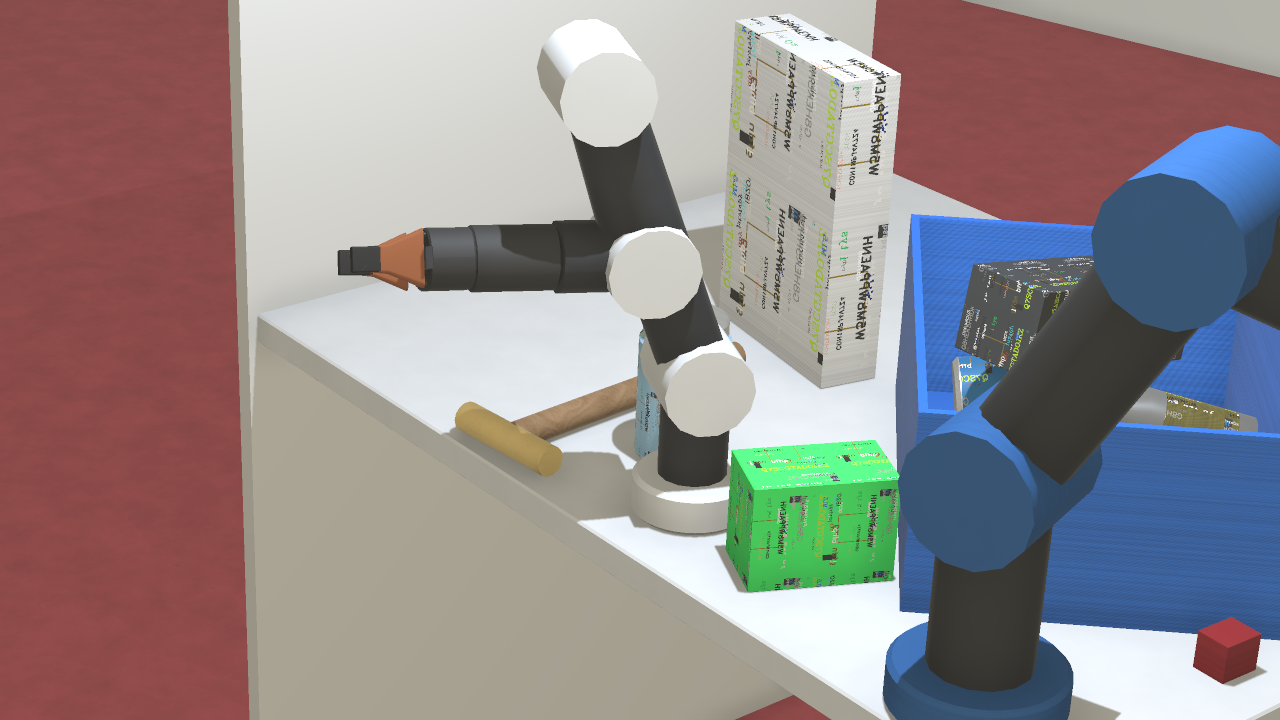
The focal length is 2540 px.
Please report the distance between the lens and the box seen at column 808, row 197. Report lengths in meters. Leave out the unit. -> 2.26
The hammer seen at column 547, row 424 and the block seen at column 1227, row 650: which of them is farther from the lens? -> hammer
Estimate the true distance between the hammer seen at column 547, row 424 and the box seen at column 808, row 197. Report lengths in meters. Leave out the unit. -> 0.32
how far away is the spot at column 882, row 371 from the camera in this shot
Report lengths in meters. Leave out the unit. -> 2.34
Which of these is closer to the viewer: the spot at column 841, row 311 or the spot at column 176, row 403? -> spot at column 841, row 311
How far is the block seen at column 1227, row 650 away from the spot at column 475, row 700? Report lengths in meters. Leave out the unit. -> 1.11
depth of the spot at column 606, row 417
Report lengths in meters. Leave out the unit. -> 2.22
